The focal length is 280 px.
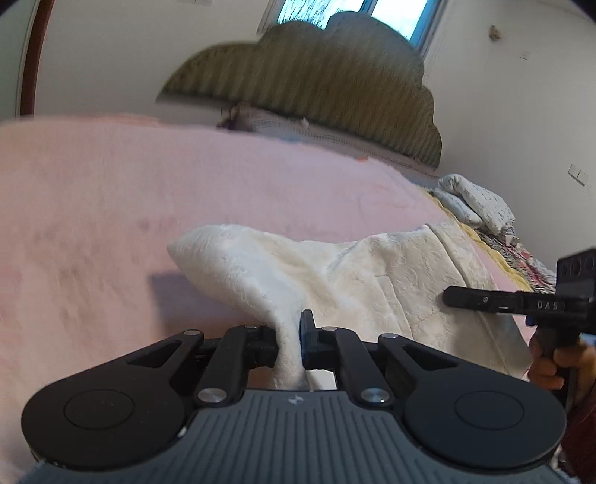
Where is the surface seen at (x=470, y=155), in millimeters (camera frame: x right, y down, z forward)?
(1487, -809, 1904)

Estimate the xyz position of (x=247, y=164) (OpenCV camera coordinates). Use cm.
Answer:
(-8.9, -16.4, 50.4)

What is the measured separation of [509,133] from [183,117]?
228.7 centimetres

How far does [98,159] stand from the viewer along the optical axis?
33.1 centimetres

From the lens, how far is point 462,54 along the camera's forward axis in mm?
1483

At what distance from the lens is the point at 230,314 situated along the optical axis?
218mm

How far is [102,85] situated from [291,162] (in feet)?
3.666

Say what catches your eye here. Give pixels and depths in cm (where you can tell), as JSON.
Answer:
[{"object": "grey pillow", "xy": [283, 127], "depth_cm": 107.6}, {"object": "bed", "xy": [149, 194], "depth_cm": 31.9}, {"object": "striped headboard", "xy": [317, 78], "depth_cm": 128.9}, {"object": "folded white printed quilt", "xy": [473, 201], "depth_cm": 94.0}, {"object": "cream pants", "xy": [391, 276]}]

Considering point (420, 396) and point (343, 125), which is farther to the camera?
point (343, 125)

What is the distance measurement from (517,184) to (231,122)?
2035 mm

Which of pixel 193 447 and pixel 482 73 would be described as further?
pixel 482 73

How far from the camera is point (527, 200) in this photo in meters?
1.502

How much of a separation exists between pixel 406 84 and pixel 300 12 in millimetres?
869

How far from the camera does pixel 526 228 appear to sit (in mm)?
1521

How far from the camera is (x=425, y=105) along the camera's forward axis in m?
1.681

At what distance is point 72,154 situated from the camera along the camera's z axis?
1.016 ft

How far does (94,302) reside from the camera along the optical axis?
17.0 centimetres

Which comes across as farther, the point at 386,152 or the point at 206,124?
the point at 386,152
